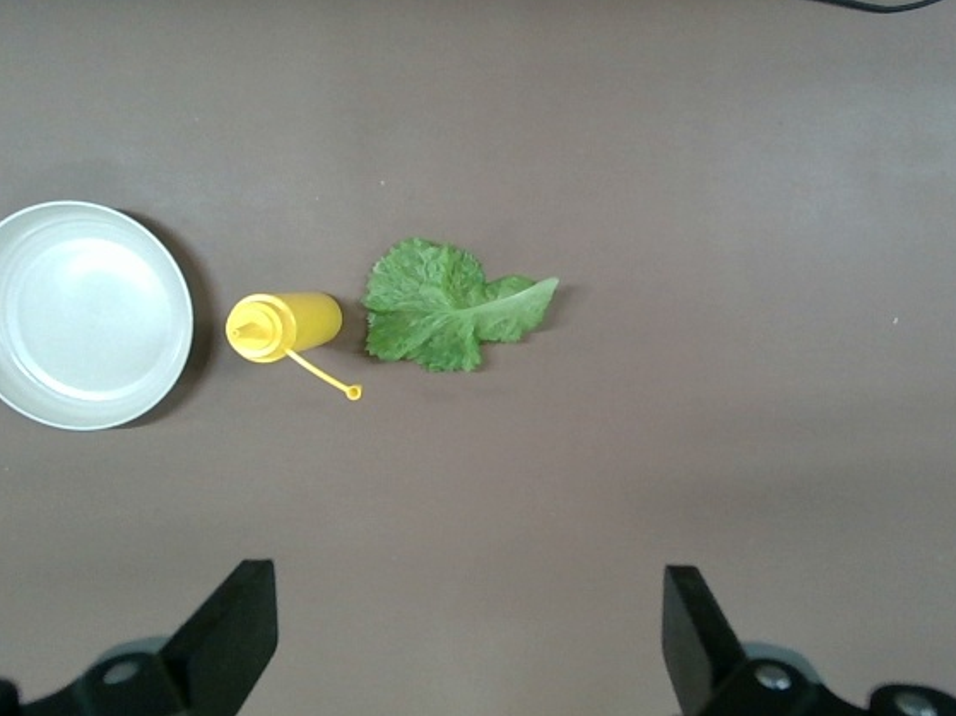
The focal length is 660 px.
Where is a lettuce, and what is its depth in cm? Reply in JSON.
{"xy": [440, 306], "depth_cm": 57.2}
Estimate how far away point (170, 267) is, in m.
0.56
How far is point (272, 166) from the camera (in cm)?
57.9
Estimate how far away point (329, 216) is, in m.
0.58
